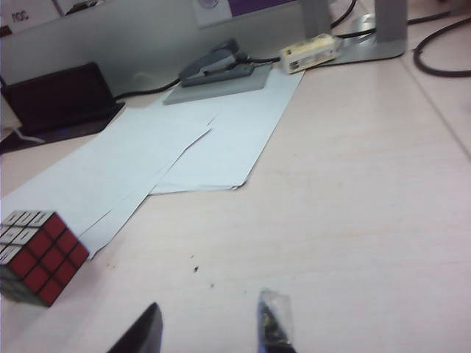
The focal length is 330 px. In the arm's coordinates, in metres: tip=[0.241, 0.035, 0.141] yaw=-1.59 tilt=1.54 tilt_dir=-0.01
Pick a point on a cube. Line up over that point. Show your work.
Cube: at (37, 255)
Going straight down, the gripper lands: below the image
Offset right in the image ≈ -0.187 m
Offset up in the image ≈ 0.130 m
Image right, in the arm's axes = (cos(yaw), sin(yaw)) = (cos(-1.59), sin(-1.59)) = (-0.019, -1.000)
Image up, in the arm's axes = (-sin(yaw), cos(yaw)) = (1.000, -0.019)
Move = offset right · image right + offset up · image up = -0.187 · (-0.019, -1.000) + 0.130 · (1.000, -0.019) = (0.134, 0.185) m
Target = tip + move = (0.241, 0.035) + (0.134, 0.185) = (0.375, 0.220) m
Distance to move = √(0.134² + 0.185²) = 0.228 m
Lined up before moving (within 0.02 m)? 0.228 ≥ 0.02, so no
